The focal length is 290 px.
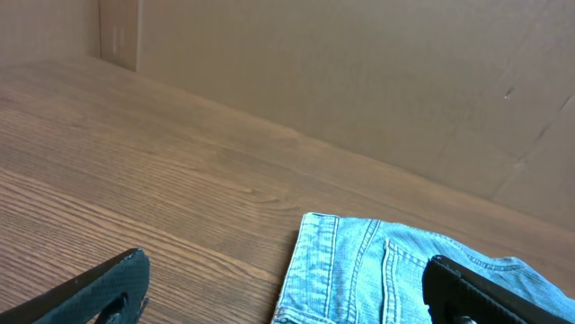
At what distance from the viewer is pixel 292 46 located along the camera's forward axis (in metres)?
0.55

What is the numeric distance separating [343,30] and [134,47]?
434 millimetres

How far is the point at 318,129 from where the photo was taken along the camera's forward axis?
61.7 cm

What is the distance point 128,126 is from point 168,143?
0.07m

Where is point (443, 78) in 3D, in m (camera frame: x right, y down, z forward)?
(0.285, -0.155, 0.534)

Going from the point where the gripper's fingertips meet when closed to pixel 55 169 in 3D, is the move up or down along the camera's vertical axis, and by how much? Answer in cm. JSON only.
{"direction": "up", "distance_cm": 2.6}

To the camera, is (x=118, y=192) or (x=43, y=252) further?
(x=118, y=192)

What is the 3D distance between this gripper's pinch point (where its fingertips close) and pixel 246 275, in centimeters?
20.9

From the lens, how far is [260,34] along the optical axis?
55.4cm

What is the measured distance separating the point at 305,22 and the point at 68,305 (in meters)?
0.56

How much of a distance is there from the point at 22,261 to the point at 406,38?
59.2 centimetres

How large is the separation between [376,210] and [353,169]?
0.366 feet

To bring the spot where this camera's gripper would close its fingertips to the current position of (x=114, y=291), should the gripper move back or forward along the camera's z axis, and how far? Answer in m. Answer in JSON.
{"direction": "back", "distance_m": 0.018}

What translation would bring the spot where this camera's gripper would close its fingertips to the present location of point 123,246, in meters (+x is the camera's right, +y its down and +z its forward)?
(-0.154, 0.044, 0.177)

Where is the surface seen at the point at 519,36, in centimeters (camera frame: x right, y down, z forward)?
(39.0, -21.4, 48.7)

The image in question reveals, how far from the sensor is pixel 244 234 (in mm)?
331

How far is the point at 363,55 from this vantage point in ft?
1.77

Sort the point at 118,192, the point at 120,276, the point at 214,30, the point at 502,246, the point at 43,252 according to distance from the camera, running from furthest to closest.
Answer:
1. the point at 214,30
2. the point at 502,246
3. the point at 118,192
4. the point at 43,252
5. the point at 120,276

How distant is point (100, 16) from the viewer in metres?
0.61

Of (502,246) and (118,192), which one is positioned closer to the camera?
(118,192)

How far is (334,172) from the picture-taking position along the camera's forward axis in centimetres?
52.0

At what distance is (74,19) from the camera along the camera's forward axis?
572 millimetres

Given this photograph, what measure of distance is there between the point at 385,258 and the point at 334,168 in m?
0.25

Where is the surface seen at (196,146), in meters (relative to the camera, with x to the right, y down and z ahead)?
(-0.145, -0.027, 0.459)

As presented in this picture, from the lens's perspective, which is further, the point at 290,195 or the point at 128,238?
the point at 290,195

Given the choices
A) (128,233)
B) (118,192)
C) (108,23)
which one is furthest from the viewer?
(108,23)

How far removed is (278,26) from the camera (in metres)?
0.54
